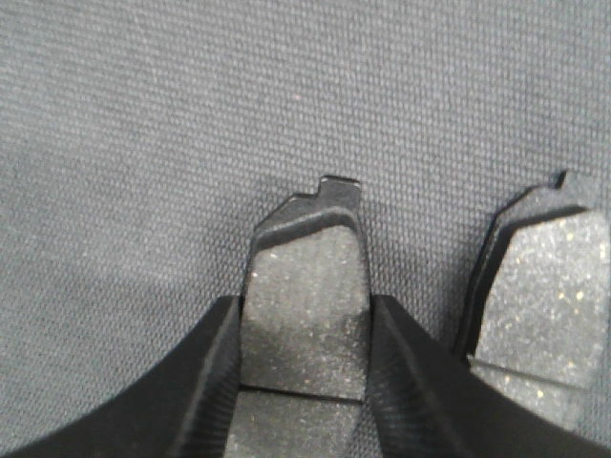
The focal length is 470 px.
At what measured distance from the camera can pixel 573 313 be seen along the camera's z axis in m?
0.131

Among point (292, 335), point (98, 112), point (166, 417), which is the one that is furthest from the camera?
point (98, 112)

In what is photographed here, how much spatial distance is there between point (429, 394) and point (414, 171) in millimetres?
78

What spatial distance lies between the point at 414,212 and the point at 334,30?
0.058 metres

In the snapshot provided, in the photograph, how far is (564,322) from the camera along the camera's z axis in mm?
132

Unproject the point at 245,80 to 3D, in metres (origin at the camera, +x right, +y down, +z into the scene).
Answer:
(-0.017, -0.039, 0.138)

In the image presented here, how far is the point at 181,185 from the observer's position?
14.4cm

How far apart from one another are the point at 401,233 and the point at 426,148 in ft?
0.087

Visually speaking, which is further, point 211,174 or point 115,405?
point 211,174

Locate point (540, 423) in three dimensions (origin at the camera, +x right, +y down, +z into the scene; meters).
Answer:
(0.033, 0.030, 0.066)

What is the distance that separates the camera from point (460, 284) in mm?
145

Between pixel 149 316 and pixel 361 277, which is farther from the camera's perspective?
pixel 149 316

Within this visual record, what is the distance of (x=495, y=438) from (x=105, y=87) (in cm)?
13.3

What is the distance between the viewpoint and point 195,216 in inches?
5.73

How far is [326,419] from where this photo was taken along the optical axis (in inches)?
4.58

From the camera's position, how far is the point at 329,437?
117 mm

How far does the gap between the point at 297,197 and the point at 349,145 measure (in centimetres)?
2.7

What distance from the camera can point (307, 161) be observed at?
140 mm

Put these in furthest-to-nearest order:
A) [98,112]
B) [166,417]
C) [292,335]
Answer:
[98,112] > [292,335] > [166,417]

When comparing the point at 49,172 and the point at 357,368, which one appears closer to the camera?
the point at 357,368

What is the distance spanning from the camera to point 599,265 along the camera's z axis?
5.06 inches

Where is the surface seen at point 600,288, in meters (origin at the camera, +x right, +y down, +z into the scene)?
(0.081, 0.021, 0.130)

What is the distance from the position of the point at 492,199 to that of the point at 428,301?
0.036 meters
